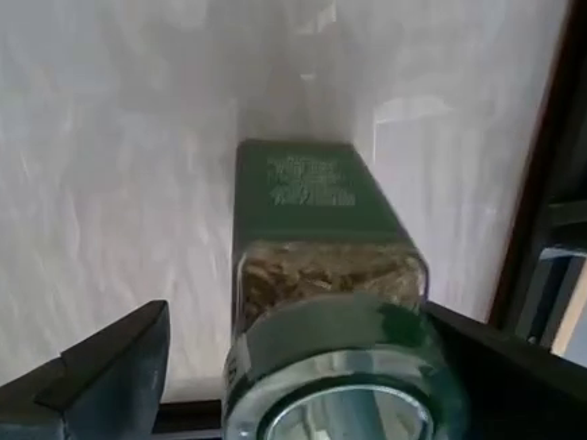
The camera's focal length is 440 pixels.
[request] How far is the green-lidded spice jar near <346, 416> displaced sideways from the gripper fingers?
[reply] Right by 5 millimeters
